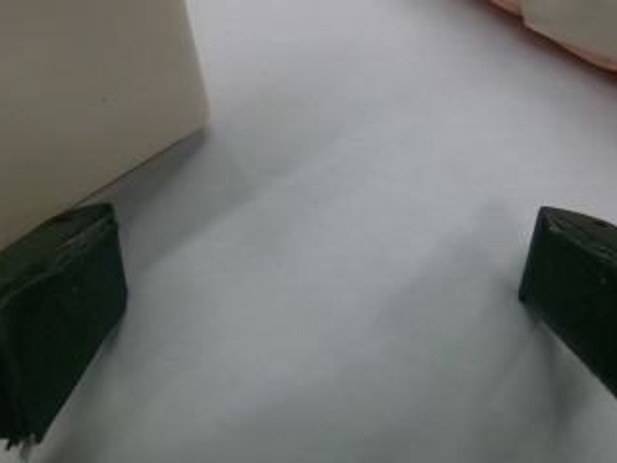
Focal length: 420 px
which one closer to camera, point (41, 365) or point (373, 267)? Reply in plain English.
Point (41, 365) and point (373, 267) differ in depth, and the closer of them is point (41, 365).
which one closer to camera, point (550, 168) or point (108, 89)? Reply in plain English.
Point (550, 168) and point (108, 89) differ in depth, and the closer of them is point (108, 89).
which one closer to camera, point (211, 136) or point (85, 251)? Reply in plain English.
Point (211, 136) and point (85, 251) differ in depth, and the closer of them is point (85, 251).
